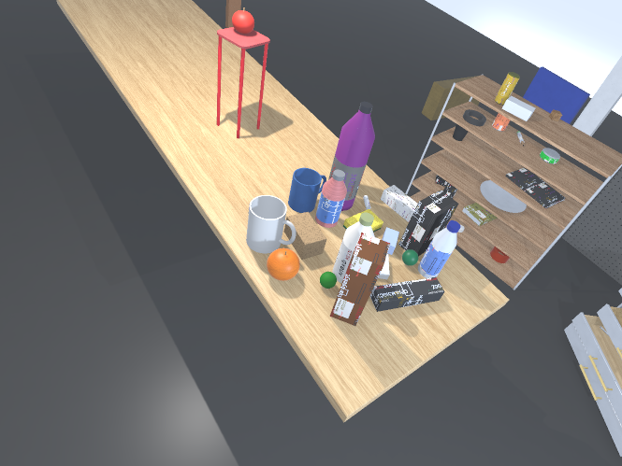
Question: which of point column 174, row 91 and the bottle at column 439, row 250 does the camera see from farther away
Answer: It's point column 174, row 91.

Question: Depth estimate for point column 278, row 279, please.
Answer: Roughly 941 mm from the viewpoint.

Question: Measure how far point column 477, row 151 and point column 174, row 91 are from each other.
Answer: Estimated: 1430 mm.

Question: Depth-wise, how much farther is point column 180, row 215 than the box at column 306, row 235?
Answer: Point column 180, row 215 sits 982 mm further back.

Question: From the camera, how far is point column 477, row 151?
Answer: I'd say 2025 mm.

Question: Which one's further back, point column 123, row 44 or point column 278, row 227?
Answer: Point column 123, row 44 is more distant.

